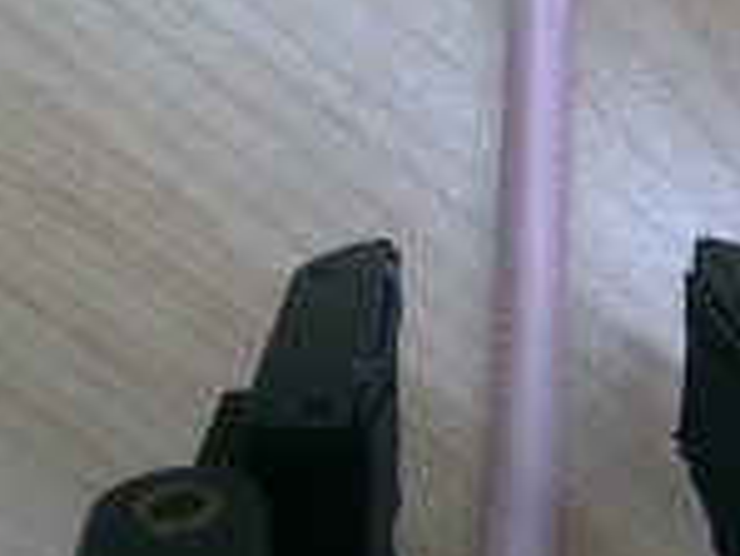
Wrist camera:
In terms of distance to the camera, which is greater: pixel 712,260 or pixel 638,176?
Farther: pixel 638,176
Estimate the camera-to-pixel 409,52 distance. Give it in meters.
Its depth is about 0.139 m.
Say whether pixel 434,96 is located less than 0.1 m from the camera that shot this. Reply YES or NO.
NO
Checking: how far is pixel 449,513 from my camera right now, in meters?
That's 0.127 m.
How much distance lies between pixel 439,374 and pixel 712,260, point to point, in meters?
My estimate is 0.045 m.
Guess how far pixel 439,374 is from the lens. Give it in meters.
Depth: 0.131 m.
